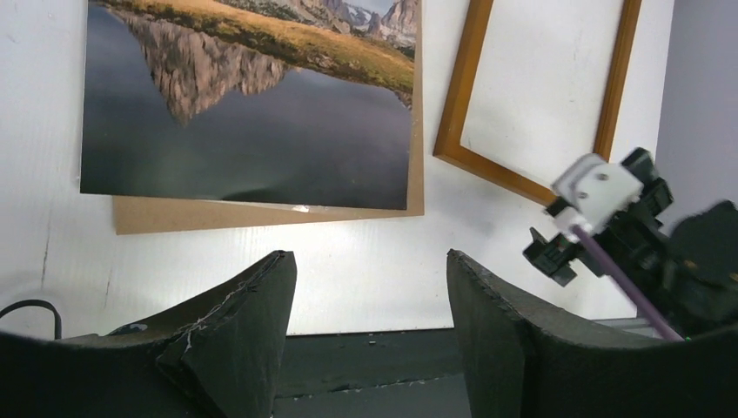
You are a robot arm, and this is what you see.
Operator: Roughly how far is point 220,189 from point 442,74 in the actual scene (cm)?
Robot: Just about 29 cm.
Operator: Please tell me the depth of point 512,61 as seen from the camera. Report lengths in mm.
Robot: It's about 502 mm away.
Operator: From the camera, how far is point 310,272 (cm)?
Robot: Close to 38 cm.
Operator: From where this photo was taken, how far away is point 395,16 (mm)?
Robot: About 407 mm.
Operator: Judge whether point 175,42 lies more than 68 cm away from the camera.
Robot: no
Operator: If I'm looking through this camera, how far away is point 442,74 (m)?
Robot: The camera is 0.44 m from point 442,74.
